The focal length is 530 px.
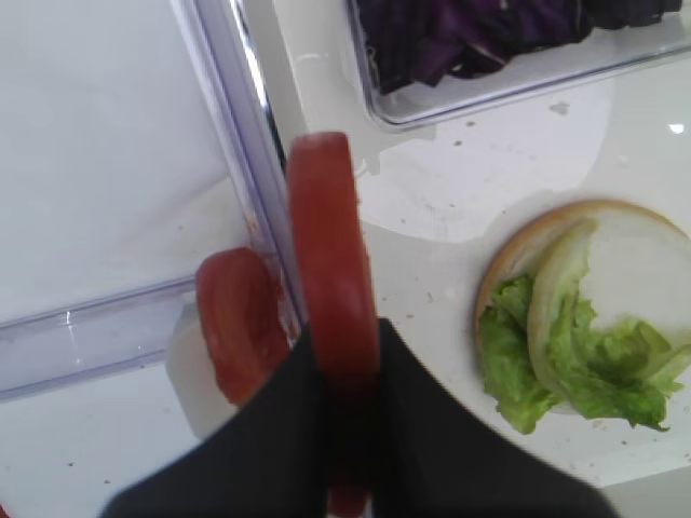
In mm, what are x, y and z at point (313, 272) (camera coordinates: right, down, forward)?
(-5, 6, 83)

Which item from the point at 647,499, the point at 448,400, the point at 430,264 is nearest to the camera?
the point at 448,400

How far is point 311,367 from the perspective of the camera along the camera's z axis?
92mm

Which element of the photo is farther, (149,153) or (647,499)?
(647,499)

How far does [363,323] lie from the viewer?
87mm

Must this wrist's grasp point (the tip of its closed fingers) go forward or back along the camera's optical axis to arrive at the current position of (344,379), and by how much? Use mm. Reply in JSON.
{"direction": "back", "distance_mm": 30}

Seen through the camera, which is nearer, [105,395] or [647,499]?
[105,395]

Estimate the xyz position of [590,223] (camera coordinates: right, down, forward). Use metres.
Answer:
(0.090, -0.004, 0.198)

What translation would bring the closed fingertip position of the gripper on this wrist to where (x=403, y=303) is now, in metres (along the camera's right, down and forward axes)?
(0.023, 0.002, 0.103)

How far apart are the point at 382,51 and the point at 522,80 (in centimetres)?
6.0

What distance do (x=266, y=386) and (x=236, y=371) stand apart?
8.0 centimetres

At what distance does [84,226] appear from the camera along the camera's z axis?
0.205 m

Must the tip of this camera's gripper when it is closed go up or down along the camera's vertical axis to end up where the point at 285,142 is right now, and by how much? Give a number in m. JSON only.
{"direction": "up", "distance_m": 0.062}

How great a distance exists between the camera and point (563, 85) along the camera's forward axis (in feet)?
0.634

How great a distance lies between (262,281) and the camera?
0.601ft

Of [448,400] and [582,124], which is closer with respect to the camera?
[448,400]

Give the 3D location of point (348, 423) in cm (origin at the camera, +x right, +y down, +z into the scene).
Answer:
(0.0, 3.4, 9.5)

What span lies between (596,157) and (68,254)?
0.683ft

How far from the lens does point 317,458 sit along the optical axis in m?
0.073

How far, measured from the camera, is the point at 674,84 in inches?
7.70

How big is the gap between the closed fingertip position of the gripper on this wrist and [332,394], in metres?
0.029

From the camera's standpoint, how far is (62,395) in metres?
0.233

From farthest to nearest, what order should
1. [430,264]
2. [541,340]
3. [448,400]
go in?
[430,264] > [541,340] > [448,400]

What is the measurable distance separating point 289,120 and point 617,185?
13.0 centimetres

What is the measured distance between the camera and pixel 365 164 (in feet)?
0.657

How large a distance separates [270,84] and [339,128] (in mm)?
29

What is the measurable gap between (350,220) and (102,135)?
5.68 inches
